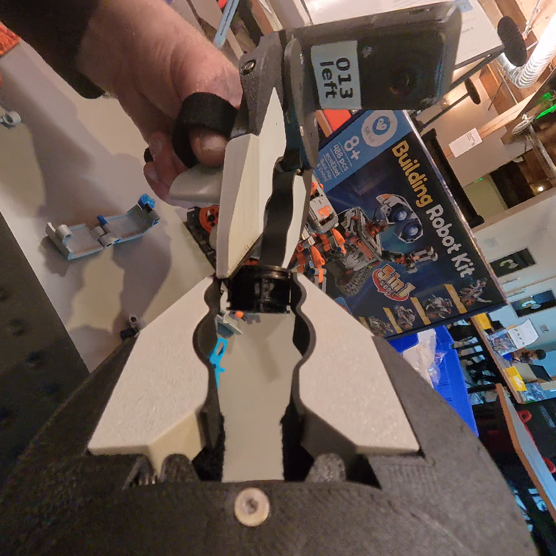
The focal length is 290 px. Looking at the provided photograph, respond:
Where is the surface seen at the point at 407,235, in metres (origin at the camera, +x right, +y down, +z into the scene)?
(0.181, -0.057, 0.440)

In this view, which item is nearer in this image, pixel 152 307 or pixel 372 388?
pixel 372 388

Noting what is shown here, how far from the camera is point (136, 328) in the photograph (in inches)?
8.48

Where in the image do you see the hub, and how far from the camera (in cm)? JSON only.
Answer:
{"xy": [261, 295], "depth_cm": 12.8}

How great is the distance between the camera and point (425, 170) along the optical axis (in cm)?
41.6

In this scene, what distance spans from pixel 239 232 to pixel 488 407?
304.1cm

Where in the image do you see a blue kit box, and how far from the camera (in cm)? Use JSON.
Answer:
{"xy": [416, 220], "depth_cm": 43.1}

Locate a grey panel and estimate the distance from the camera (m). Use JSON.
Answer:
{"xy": [102, 234], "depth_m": 0.230}

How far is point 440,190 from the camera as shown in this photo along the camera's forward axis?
413 millimetres

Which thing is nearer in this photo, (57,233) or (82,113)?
(57,233)

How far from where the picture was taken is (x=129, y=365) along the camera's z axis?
0.077m

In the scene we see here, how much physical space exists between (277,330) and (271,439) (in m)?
0.131

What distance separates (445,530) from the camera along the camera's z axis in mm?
48

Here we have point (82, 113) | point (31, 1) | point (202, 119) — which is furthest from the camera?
point (82, 113)

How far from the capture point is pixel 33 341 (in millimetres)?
153

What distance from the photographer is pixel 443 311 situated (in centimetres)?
43.9

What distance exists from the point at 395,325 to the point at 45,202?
46.4cm

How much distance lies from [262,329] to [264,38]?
26.2 cm

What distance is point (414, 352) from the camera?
1.745 ft

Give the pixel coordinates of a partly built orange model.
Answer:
(318, 234)

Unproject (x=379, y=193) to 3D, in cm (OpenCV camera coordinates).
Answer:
(14.1, -11.7, 44.6)
